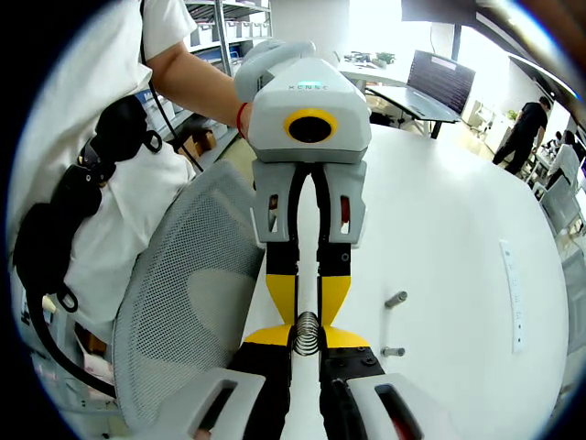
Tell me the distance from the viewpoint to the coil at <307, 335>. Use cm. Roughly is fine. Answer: 11cm
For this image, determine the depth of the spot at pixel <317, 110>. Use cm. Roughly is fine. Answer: 8cm
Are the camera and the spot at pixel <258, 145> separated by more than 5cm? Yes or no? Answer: Yes
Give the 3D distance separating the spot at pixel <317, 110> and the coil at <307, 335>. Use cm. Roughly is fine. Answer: 12cm
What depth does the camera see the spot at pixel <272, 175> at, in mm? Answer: 134mm
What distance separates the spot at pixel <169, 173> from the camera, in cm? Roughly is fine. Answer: 21cm
